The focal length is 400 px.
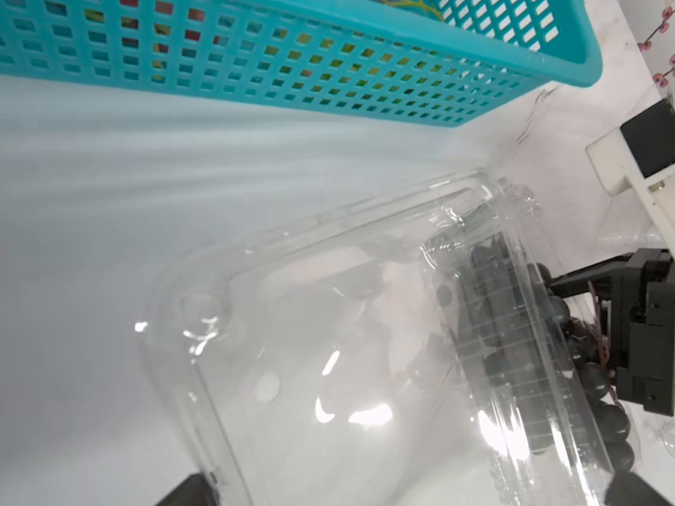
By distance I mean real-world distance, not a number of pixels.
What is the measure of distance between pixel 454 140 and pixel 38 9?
242 millimetres

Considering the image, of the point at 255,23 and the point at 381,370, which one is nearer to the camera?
the point at 255,23

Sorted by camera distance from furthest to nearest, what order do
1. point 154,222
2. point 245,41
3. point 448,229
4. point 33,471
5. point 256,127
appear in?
point 448,229 > point 256,127 > point 154,222 > point 245,41 > point 33,471

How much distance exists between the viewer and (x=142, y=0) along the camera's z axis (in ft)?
0.526

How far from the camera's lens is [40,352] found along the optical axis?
0.180 meters

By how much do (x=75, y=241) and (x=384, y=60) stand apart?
15.9cm

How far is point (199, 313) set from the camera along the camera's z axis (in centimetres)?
20.4

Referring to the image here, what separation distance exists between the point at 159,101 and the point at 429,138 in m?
0.172

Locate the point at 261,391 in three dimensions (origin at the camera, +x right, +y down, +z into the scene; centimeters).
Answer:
(-3.4, 6.3, 20.2)

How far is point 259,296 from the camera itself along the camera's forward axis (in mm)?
216

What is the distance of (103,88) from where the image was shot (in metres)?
0.224

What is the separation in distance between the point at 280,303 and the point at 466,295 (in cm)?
11.7

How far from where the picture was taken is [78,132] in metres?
0.213

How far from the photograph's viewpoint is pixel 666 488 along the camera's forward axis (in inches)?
10.99

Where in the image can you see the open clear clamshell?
(281, 481)

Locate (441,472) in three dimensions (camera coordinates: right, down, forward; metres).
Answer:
(0.060, 0.118, 0.219)

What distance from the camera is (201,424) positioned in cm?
18.9

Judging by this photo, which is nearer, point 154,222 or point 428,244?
point 154,222
